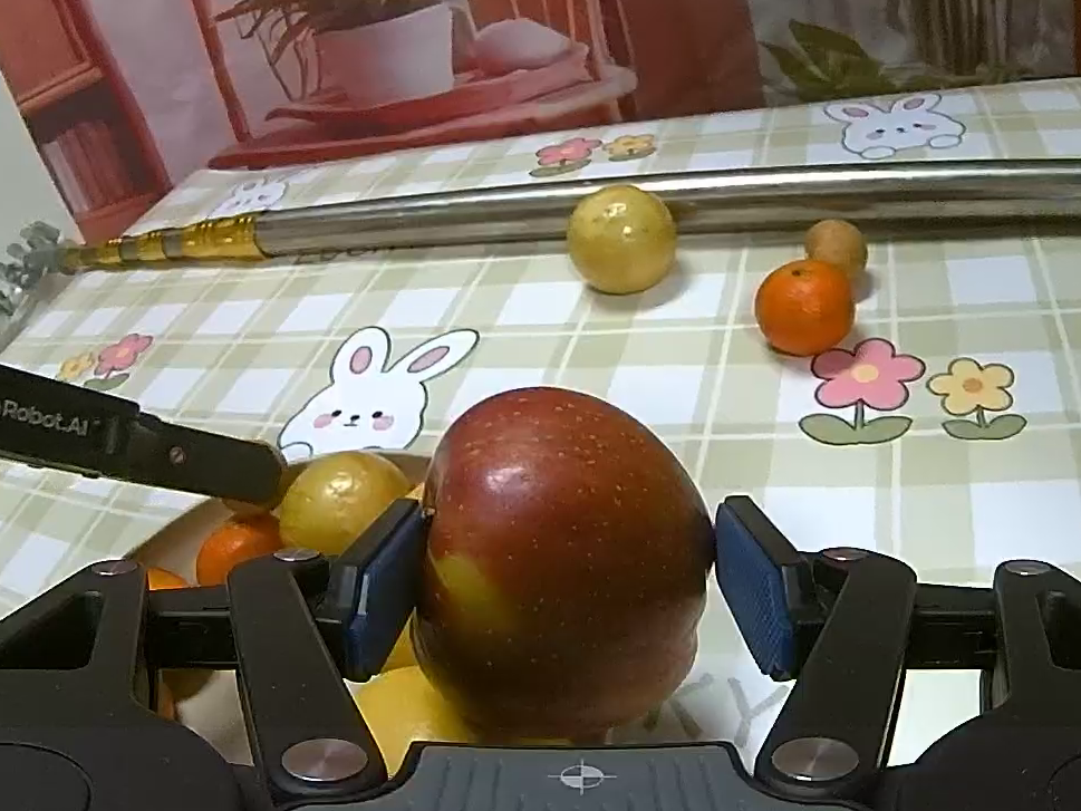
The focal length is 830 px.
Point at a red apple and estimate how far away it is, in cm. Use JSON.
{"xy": [566, 557], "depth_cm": 11.5}
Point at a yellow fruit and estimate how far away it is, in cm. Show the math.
Location: (621, 239)
Edge pixels: (621, 184), (621, 296)
Apparent size = 296 − 184 = 112 px
Real size ≈ 5.0 cm
Depth = focal length × real size / apparent size = 830 × 5.0 / 112 = 37.1 cm
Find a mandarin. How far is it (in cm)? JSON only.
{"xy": [803, 306], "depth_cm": 29.8}
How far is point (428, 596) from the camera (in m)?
0.119
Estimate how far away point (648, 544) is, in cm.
12.0
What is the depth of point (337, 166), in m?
0.630
